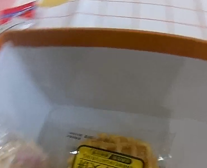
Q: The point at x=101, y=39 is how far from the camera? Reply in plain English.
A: Seen from the camera, the point at x=101, y=39 lies at a depth of 12.8 cm.
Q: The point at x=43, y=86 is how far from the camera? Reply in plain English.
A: Seen from the camera, the point at x=43, y=86 lies at a depth of 19.4 cm.
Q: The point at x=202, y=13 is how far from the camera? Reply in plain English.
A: Seen from the camera, the point at x=202, y=13 lies at a depth of 30.0 cm.
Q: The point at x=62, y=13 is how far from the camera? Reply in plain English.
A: Seen from the camera, the point at x=62, y=13 lies at a depth of 31.9 cm.
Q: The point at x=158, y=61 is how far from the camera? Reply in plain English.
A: Seen from the camera, the point at x=158, y=61 lies at a depth of 13.4 cm.
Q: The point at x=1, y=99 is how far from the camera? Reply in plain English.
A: Seen from the camera, the point at x=1, y=99 lies at a depth of 14.3 cm.
